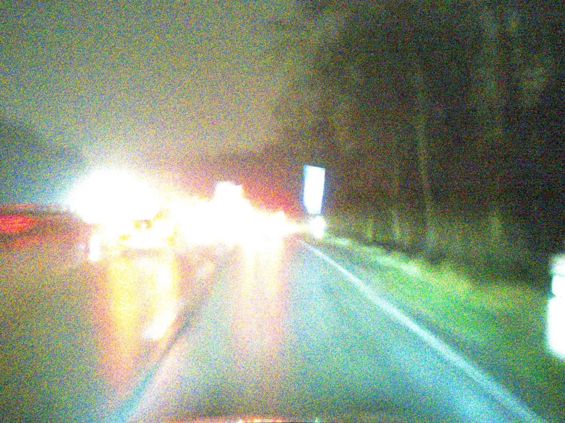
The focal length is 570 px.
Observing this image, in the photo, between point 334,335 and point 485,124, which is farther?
point 485,124

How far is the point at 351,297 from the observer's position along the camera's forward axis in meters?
9.58

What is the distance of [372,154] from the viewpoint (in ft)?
120

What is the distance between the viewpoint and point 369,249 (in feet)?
68.2

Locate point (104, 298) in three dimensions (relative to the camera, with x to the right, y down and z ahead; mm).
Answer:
(-2835, 1320, 9104)

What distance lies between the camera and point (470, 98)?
20.8 meters

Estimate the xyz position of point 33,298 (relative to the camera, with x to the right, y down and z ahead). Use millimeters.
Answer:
(-3930, 1302, 9014)

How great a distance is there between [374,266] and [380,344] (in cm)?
774

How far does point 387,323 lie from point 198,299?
3281 millimetres

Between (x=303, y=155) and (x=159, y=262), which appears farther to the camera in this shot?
(x=303, y=155)

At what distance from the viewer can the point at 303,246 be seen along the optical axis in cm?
3306

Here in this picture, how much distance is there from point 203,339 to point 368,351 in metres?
1.83

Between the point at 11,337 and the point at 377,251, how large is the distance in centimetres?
1543

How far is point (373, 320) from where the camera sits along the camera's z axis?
7507mm

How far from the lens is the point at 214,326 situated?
7146mm

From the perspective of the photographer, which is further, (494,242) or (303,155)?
(303,155)

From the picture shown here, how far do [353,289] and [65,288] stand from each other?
5079 mm

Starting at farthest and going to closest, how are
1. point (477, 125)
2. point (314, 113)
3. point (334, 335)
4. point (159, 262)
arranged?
1. point (314, 113)
2. point (477, 125)
3. point (159, 262)
4. point (334, 335)

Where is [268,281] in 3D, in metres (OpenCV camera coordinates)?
(-0.27, 1.33, 11.34)

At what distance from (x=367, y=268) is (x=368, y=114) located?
23710 millimetres

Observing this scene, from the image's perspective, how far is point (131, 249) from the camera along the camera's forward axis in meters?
16.3

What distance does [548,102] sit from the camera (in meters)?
25.3

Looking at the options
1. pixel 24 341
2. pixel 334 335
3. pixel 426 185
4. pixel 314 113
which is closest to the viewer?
pixel 24 341
